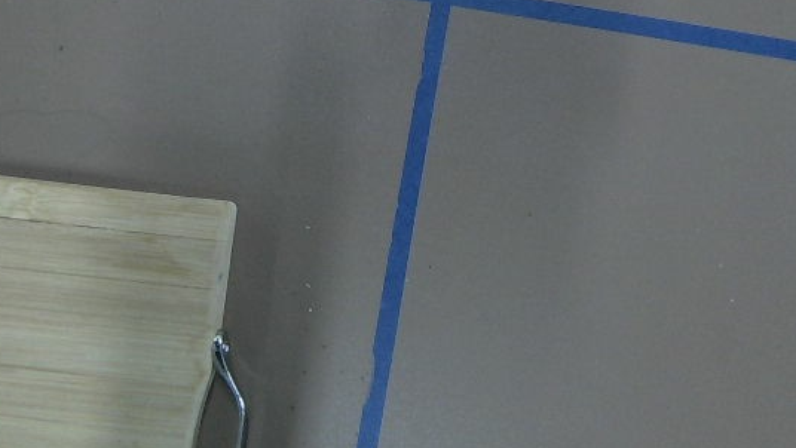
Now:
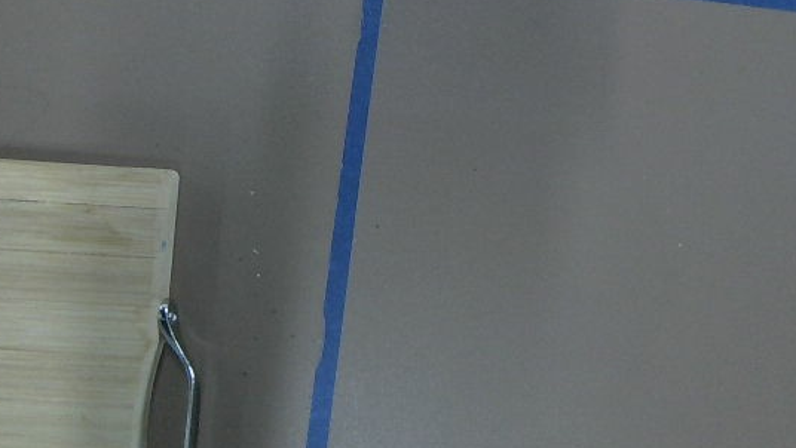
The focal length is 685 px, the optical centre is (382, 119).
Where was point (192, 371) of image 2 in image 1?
[242, 402]
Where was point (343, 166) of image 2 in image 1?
[399, 205]
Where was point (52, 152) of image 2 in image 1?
[114, 178]
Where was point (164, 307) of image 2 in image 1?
[218, 339]
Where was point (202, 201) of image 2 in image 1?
[258, 233]
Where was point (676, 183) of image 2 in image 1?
[729, 237]
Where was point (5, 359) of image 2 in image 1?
[60, 382]
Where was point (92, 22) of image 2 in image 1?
[158, 52]
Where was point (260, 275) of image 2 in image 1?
[312, 309]
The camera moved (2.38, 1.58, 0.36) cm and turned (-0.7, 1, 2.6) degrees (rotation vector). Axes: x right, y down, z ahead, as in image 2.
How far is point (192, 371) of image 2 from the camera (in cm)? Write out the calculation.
Same point in image 1: (242, 402)
Lens distortion: small
Corrected for the turn = (242, 402) rotated by (0.7, -1, -2.6) degrees = (243, 400)
Shift in x = 243 - 192 = 51 px
Pixels from centre = 243 - 382 = -139 px
Depth = (focal length * move right - pixels from centre * move ahead) / shift = (685 * 2.38 - (-139) * 0.36) / 51 = (1630.3 - (-50.04)) / 51 = 1680.34 / 51 = 32.9 cm
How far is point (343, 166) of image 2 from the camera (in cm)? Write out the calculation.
Same point in image 1: (399, 205)
Lens distortion: small
Corrected for the turn = (399, 205) rotated by (0.7, -1, -2.6) degrees = (391, 196)
Shift in x = 391 - 343 = 48 px
Pixels from centre = 391 - 382 = 9 px
Depth = (focal length * move right - pixels from centre * move ahead) / shift = (685 * 2.38 - 9 * 0.36) / 48 = (1630.3 - 3.24) / 48 = 1627.06 / 48 = 33.9 cm
